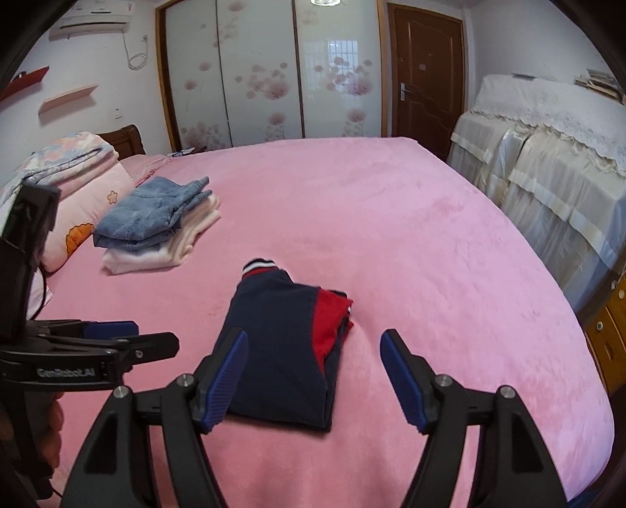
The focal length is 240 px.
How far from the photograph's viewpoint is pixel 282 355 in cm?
24.7

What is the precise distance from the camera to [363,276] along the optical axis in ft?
1.27

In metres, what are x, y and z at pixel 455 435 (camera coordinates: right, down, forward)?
(0.041, 0.048, 0.047)

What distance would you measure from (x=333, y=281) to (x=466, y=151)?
169.9cm

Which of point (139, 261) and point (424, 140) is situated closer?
point (139, 261)

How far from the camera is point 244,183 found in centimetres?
78.8

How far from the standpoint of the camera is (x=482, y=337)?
0.27 m

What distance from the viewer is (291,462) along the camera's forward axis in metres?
0.18

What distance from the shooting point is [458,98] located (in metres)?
1.88

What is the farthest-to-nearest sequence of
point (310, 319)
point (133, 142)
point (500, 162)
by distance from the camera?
point (133, 142)
point (500, 162)
point (310, 319)

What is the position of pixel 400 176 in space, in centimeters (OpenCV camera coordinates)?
(28.9, -31.1, 72.8)

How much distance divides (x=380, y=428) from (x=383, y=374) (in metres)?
0.07

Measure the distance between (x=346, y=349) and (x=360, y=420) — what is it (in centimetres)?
9.7

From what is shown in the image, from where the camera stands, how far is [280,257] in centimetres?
44.3

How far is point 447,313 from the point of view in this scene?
1.008 ft

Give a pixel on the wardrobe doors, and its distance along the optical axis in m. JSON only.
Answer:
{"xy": [270, 78], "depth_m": 1.564}

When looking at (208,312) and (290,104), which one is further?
(290,104)

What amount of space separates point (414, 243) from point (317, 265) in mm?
196
